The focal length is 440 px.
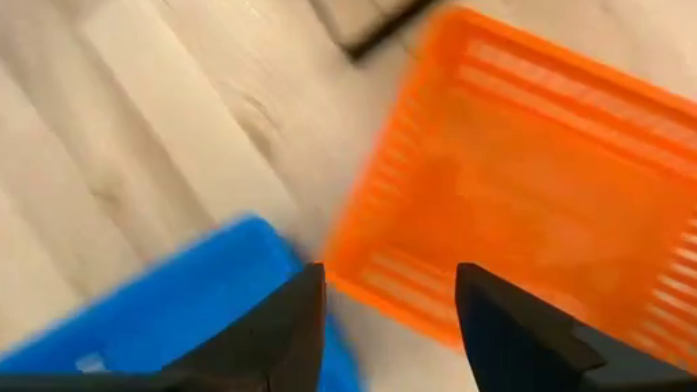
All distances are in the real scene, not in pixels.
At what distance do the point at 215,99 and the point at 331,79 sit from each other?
0.064 metres

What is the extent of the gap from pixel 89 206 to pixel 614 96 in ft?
0.907

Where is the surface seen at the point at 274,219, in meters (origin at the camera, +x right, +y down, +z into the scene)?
(-0.039, 0.012, 0.235)

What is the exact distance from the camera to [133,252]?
25.0 centimetres

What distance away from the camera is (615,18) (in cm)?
20.5

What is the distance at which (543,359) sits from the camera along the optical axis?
0.217 feet

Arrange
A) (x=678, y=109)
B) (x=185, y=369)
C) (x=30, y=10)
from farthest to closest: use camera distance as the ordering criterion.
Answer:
(x=30, y=10) → (x=678, y=109) → (x=185, y=369)

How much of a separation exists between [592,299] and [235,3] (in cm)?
23.4

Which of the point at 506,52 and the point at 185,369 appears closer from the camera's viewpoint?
the point at 185,369

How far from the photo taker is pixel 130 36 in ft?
0.804

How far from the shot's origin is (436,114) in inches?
8.58

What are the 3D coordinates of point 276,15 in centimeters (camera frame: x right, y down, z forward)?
(-3.7, -9.4, 23.2)

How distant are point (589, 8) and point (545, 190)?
8.8 cm

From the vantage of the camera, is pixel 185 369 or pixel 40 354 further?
pixel 40 354

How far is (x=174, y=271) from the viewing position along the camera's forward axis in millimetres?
217

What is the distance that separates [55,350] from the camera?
221 millimetres

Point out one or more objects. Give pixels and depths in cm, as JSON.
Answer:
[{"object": "loose orange basket", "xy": [577, 189], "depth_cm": 20.8}]

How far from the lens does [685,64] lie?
0.657ft
